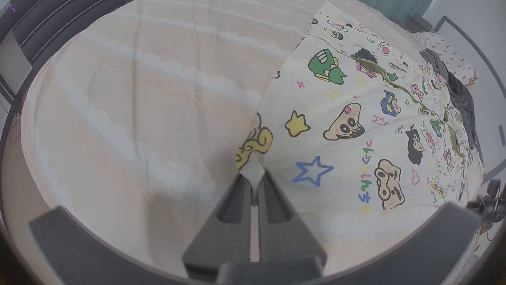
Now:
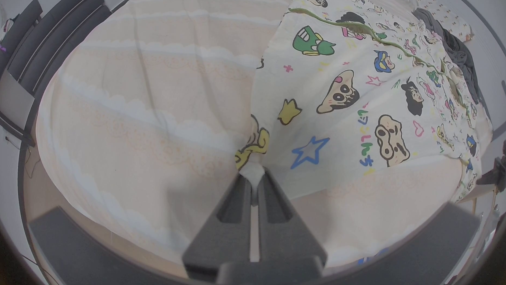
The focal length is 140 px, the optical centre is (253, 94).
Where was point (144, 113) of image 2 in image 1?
[126, 142]
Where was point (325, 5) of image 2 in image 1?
[341, 37]
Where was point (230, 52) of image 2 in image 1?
[234, 86]
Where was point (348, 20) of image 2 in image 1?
[362, 57]
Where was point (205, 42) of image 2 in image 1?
[208, 66]
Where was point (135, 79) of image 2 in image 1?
[123, 96]
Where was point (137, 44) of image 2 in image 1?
[135, 53]
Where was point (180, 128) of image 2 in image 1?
[164, 172]
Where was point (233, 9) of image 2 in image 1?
[244, 31]
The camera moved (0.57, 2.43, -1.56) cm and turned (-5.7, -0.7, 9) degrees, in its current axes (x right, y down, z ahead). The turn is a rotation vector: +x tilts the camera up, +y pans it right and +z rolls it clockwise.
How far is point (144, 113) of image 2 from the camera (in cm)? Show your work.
In image 1: (126, 142)
Lens distortion: too large to triangulate
Depth by eye ~ 9.4 cm
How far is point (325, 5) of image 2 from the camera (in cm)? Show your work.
In image 1: (341, 37)
Lens distortion: too large to triangulate
Depth by eye ~ 21.1 cm
